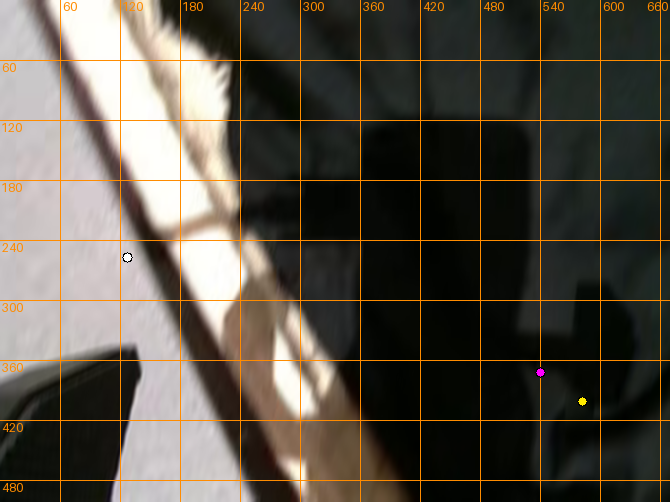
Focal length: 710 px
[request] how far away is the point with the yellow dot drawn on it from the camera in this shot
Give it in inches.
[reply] ~8.6 inches
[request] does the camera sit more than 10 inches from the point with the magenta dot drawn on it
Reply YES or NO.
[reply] NO
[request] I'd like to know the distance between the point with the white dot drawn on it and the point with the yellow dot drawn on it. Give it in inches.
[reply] ~18.2 inches
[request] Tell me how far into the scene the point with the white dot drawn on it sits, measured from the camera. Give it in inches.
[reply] ~23.7 inches
